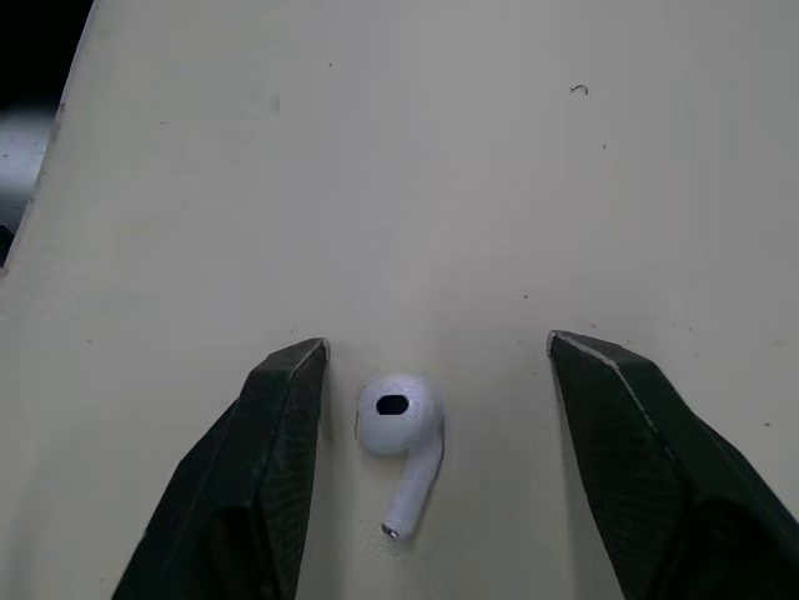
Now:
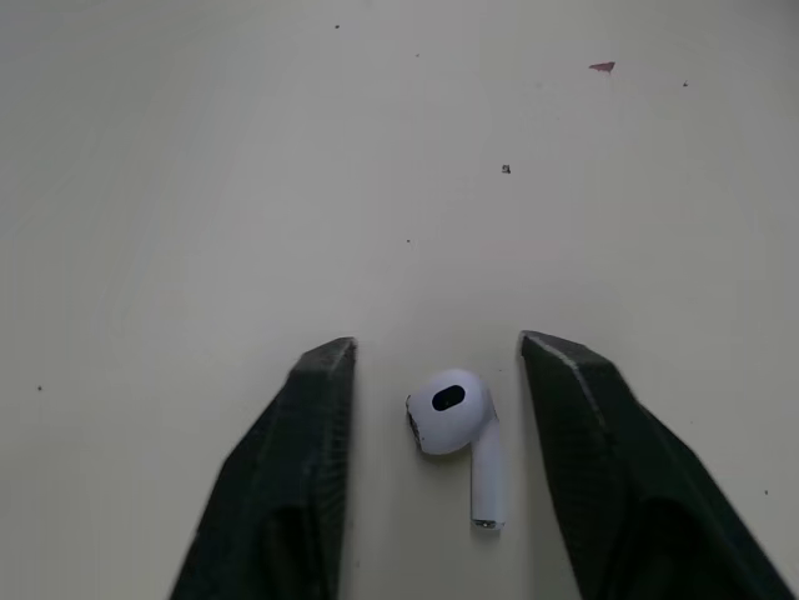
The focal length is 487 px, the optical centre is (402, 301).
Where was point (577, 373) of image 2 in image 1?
on the gripper
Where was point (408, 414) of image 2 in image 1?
moved
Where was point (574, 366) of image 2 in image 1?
on the gripper
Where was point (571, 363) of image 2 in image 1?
on the gripper
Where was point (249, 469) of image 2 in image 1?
on the gripper
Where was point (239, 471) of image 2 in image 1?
on the gripper
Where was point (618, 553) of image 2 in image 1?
on the gripper
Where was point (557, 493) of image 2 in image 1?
on the gripper
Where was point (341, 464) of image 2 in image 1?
on the gripper
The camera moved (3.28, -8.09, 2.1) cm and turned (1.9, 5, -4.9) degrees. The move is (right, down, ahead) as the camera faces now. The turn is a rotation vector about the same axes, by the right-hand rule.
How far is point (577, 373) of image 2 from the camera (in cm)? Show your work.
Match in image 1: it moves with the camera, so can't triangulate
Depth by eye: about 7.3 cm
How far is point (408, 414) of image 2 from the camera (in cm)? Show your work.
Match in image 1: it moved, so can't triangulate
Depth by eye: about 9.7 cm
